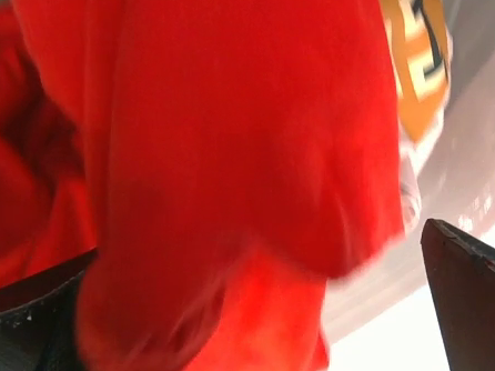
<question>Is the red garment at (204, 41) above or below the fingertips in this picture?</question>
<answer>The red garment at (204, 41) appears above the fingertips in the picture.</answer>
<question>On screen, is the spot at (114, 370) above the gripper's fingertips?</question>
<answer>No.</answer>
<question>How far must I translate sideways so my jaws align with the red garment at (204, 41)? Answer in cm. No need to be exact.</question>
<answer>That's 2 cm to the left.</answer>
